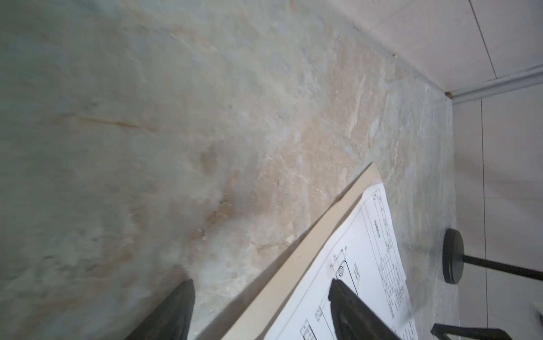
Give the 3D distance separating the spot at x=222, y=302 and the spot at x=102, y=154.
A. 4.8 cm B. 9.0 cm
B
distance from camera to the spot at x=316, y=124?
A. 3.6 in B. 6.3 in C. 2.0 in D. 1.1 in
B
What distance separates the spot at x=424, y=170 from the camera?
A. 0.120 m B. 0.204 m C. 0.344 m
C
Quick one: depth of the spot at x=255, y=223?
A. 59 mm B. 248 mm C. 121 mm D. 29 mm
C
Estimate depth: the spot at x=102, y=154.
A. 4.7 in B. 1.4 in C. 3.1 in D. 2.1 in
C
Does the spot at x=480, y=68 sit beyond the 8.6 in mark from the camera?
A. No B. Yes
B
